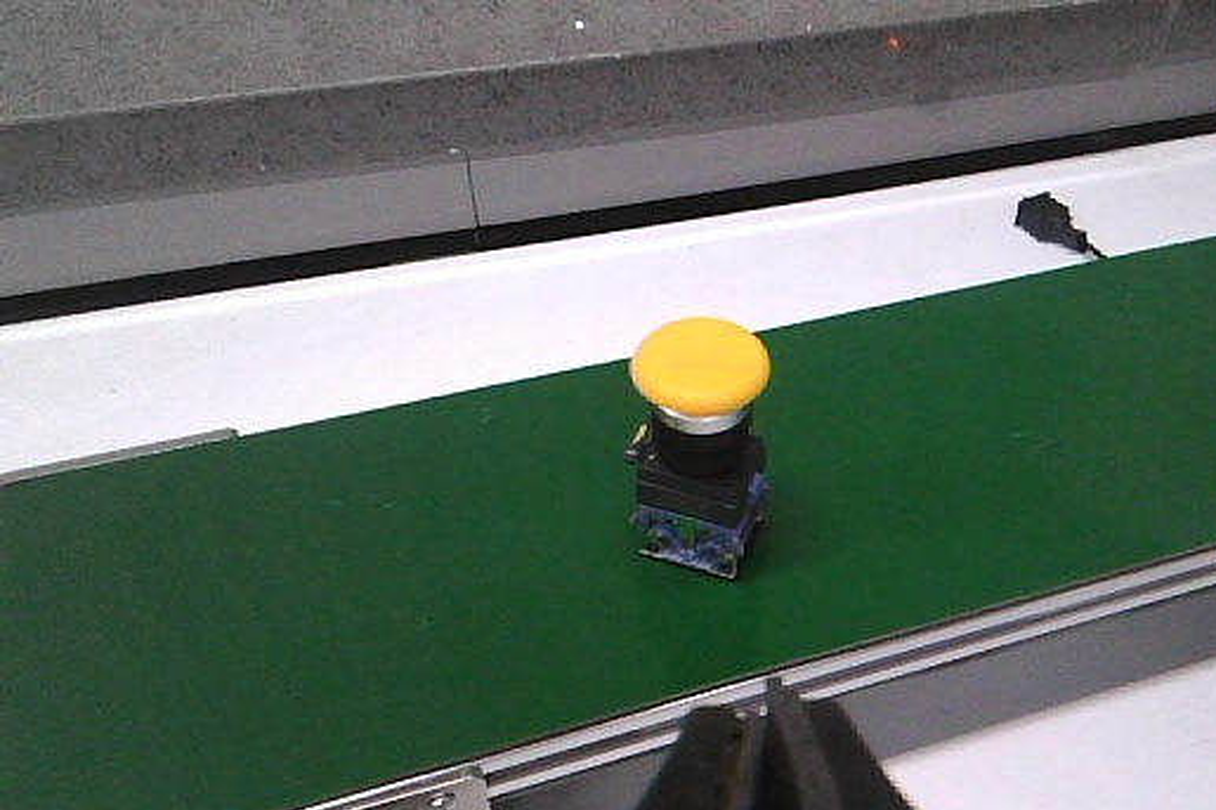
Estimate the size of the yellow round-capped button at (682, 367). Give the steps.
Real span ≈ 3.6 cm
Edges: (631, 367), (768, 367)
Span in pixels = 768 − 631 = 137 px
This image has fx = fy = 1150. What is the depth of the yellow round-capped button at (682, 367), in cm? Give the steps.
Distance = focal length × real span / span in pixels = 1150 × 3.6 / 137 = 30.2 cm
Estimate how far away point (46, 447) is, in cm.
48.3
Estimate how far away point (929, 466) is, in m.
0.394
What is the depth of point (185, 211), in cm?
52.9
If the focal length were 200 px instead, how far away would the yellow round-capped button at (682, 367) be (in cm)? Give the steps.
Distance = focal length × real span / span in pixels = 200 × 3.6 / 137 = 5.3 cm
